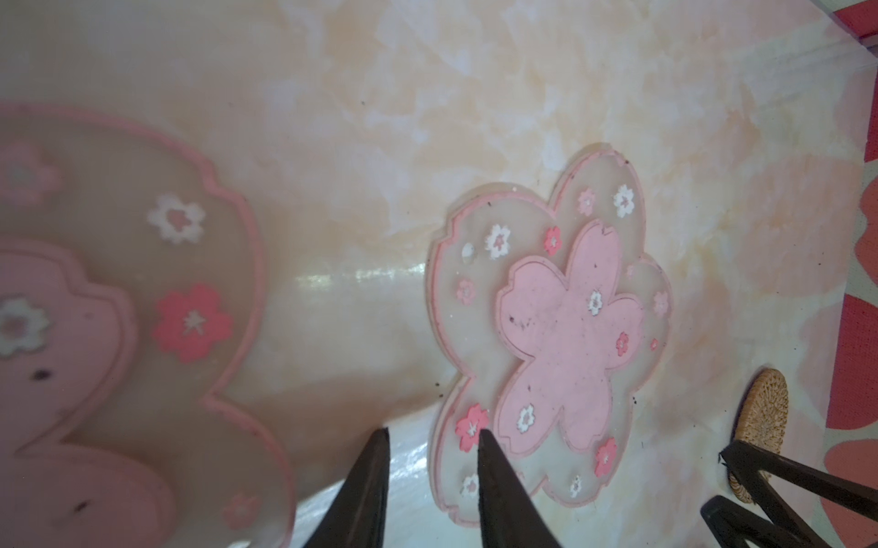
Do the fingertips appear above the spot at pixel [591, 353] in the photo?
No.
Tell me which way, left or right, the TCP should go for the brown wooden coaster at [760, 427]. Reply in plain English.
For the brown wooden coaster at [760, 427], it's right.
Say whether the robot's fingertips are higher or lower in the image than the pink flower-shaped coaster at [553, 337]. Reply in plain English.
The robot's fingertips are lower in the image.
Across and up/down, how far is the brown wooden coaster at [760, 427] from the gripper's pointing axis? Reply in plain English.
The gripper should go 10.7 in right and 5.4 in down.
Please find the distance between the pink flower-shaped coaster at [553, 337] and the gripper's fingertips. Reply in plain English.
The gap is 2.7 in.
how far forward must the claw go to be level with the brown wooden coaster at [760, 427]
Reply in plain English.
Around 4.2 in forward.
